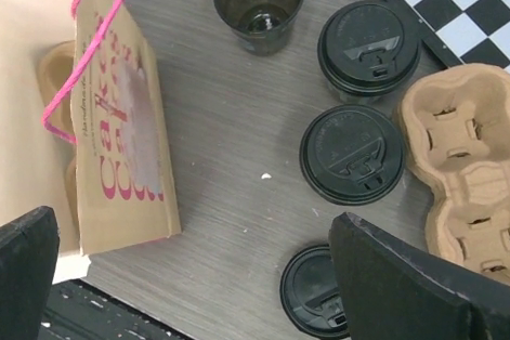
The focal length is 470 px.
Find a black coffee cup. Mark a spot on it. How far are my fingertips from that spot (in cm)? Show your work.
Where the fingertips would meet: at (192, 223), depth ~ 14.9 cm
Black coffee cup: at (368, 51), depth ~ 41.6 cm
Forward = object depth - fingertip depth = 41.6 - 14.9 = 26.7 cm
Right of the fingertips ~ 15.2 cm
Down from the fingertips ~ -12.0 cm
Distance = sqrt(forward**2 + right**2 + down**2) = sqrt(26.7**2 + 15.2**2 + (-12.0)**2) = 33.0 cm
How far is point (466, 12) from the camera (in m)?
0.483
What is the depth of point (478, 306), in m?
0.074
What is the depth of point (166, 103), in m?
0.553
